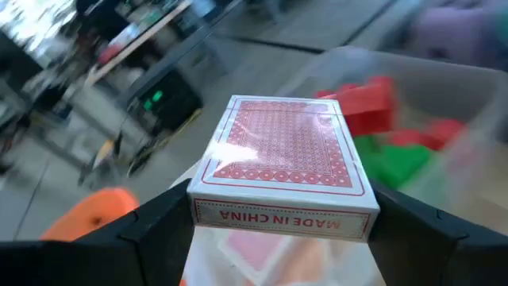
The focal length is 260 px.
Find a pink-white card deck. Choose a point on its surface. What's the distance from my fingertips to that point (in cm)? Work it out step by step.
Where the fingertips would meet: pixel (279, 190), depth ≈ 11.0 cm
Pink-white card deck: pixel (279, 183), depth ≈ 9.0 cm
Ahead = object depth - fingertip depth = 9.0 - 11.0 = -2.0 cm
Right of the fingertips ≈ -0.2 cm
Down from the fingertips ≈ -0.6 cm
Straight-line distance = √(ahead² + right² + down²) = √((-2.0)² + (-0.2)² + (-0.6)²) = 2.1 cm
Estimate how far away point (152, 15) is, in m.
2.663
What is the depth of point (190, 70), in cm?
330.8
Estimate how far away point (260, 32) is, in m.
3.440
